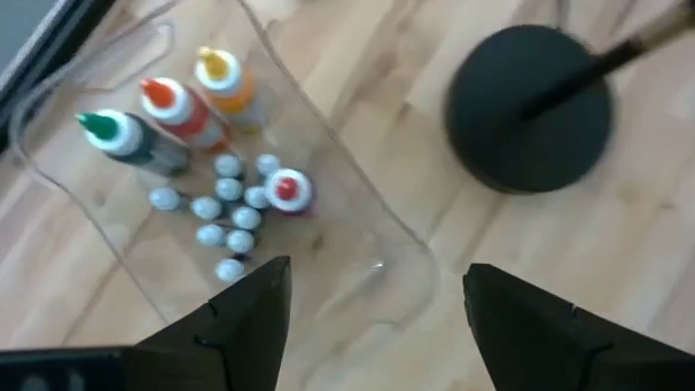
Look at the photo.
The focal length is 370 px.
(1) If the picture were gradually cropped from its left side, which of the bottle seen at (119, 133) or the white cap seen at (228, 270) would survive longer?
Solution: the white cap
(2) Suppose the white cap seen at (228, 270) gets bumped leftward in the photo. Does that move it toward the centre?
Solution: no
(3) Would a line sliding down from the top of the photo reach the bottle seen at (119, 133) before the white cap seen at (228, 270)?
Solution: yes
